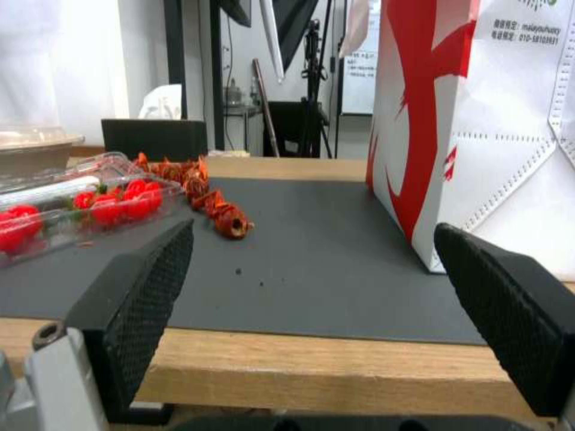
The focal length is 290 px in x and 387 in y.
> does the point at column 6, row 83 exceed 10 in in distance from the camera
Yes
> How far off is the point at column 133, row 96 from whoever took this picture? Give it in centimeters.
~83.3 cm
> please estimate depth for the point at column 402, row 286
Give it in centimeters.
~25.2 cm
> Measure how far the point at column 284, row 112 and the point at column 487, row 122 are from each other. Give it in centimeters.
~262.5 cm
